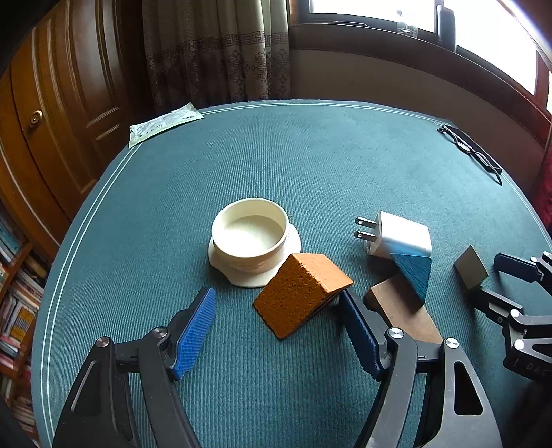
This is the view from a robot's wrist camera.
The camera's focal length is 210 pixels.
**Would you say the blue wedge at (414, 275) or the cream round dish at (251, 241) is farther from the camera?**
cream round dish

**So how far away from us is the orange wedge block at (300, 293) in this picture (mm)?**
103

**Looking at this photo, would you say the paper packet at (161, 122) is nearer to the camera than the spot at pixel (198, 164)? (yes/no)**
no

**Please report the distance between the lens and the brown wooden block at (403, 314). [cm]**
10.0

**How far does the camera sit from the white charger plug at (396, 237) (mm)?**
123

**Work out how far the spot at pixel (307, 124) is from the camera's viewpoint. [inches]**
11.1

